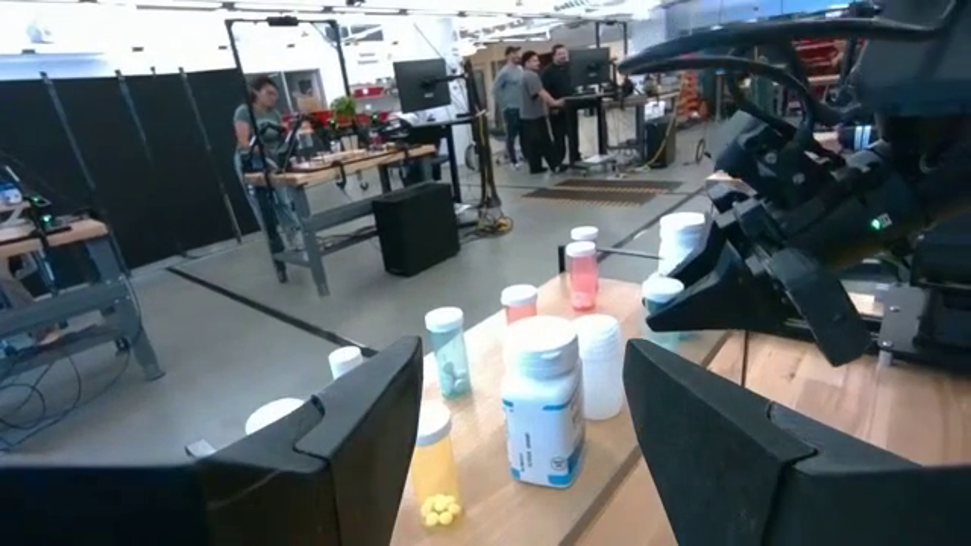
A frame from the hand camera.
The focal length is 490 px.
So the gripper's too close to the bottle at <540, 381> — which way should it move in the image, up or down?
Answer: Up.
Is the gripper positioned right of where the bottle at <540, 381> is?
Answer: Nope.
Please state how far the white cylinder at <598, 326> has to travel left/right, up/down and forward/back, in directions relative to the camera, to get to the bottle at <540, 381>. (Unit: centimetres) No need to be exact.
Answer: Left 4cm, then down 2cm, then back 6cm.
